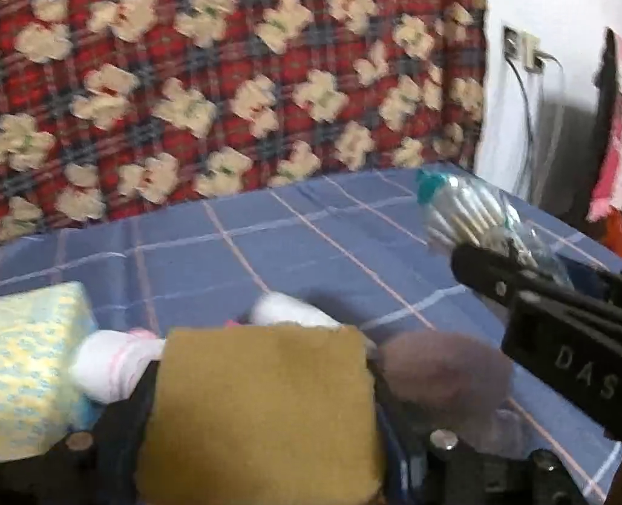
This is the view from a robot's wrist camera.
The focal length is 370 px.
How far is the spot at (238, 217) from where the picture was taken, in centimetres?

Roughly 41.1 centimetres.

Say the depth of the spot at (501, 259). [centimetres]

Roughly 13.3 centimetres.

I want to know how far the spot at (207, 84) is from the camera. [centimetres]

Roughly 39.8 centimetres.

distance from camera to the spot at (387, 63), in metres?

Roughly 0.499 metres.

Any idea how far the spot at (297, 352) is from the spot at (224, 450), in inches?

Roughly 1.4 inches.

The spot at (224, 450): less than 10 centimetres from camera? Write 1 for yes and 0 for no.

1

